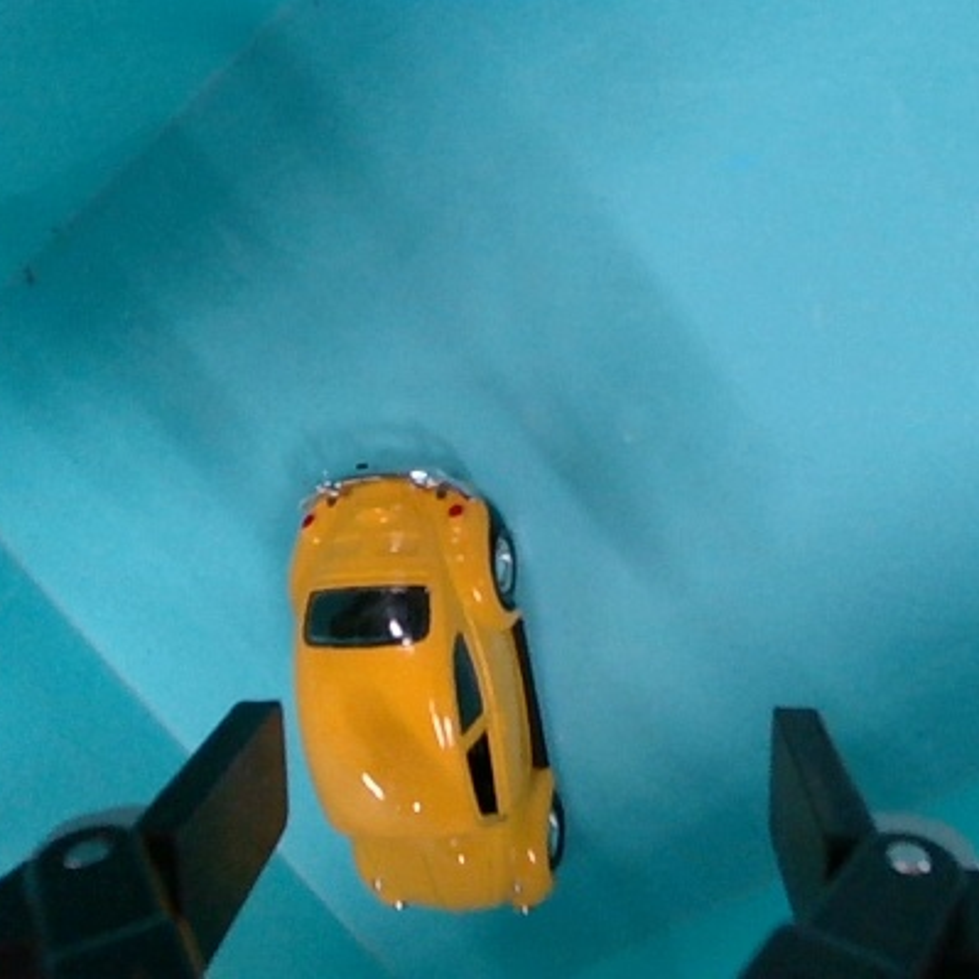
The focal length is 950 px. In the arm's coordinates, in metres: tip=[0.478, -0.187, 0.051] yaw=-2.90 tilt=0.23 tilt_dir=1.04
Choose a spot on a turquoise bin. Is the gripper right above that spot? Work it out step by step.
Turquoise bin: pixel (845, 199)
Spot straight below the gripper: (582, 600)
Gap right in the picture: about 0.052 m
Gap up in the picture: about 0.088 m
Picture right, in the arm's axes = (cos(yaw), sin(yaw)) = (cos(-2.90), sin(-2.90)) = (-0.971, -0.239)
Picture up, in the arm's axes = (-sin(yaw), cos(yaw)) = (0.239, -0.971)
Move = gap right * picture right + gap up * picture up = 0.052 * (-0.971, -0.239) + 0.088 * (0.239, -0.971) = (-0.029, -0.098) m
New position = tip + move = (0.478, -0.187) + (-0.029, -0.098) = (0.449, -0.285) m
Length of the move = sqrt((-0.029)^2 + (-0.098)^2) = 0.102 m
Lined up (within 0.02 m)? 0.102 >= 0.02, so no
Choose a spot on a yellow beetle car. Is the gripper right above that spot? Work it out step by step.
Yellow beetle car: pixel (420, 715)
Spot straight below the gripper: (582, 600)
Gap right in the picture: about -0.025 m
Gap up in the picture: about -0.005 m
Picture right, in the arm's axes = (cos(yaw), sin(yaw)) = (cos(-2.90), sin(-2.90)) = (-0.971, -0.239)
Picture up, in the arm's axes = (-sin(yaw), cos(yaw)) = (0.239, -0.971)
Move = gap right * picture right + gap up * picture up = -0.025 * (-0.971, -0.239) + (-0.005) * (0.239, -0.971) = (0.023, 0.011) m
New position = tip + move = (0.478, -0.187) + (0.023, 0.011) = (0.501, -0.176) m
Length of the move = sqrt(0.023^2 + 0.011^2) = 0.025 m
Lined up (within 0.02 m)? 0.025 >= 0.02, so no
